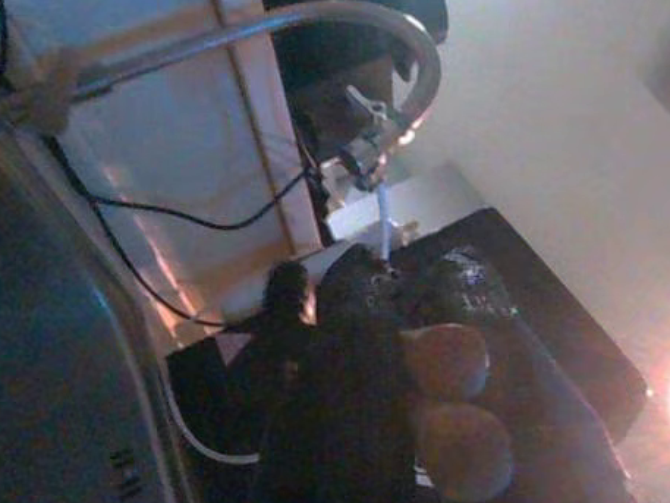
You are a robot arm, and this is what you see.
**Question:** Estimate the distance from the camera to the spot at pixel (395, 401).
**Answer:** 2.8 inches

**Question:** If I'm looking through this camera, how far away is the spot at pixel (16, 163)?
**Answer:** 17.8 inches

**Question:** depth of the spot at pixel (182, 431)
**Answer:** 21.8 inches

**Question:** How far from the camera would you say the spot at pixel (261, 173) is?
**Answer:** 27.2 inches

